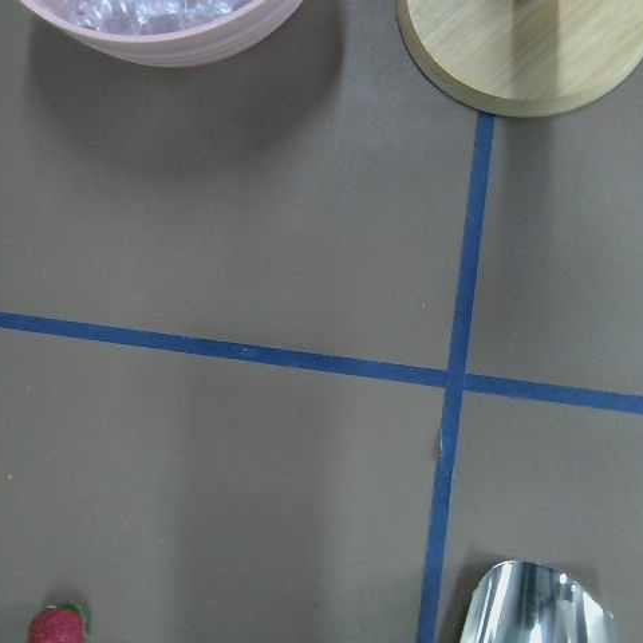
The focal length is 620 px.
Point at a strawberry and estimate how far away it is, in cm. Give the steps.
Location: (56, 624)
Opposite edges: (31, 622), (89, 622)
Span in the image = 89 − 31 = 58 px
True span ≈ 3.2 cm
Distance = focal length × true span ÷ span in the image = 620 × 3.2 ÷ 58 = 34.2 cm
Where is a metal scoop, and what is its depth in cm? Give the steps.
Location: (539, 611)
Opposite edges: (470, 601), (598, 601)
Span in the image = 598 − 470 = 128 px
True span ≈ 6.6 cm
Distance = focal length × true span ÷ span in the image = 620 × 6.6 ÷ 128 = 32.0 cm
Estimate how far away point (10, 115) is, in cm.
40.4
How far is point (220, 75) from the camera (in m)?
0.388
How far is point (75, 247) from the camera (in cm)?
39.1
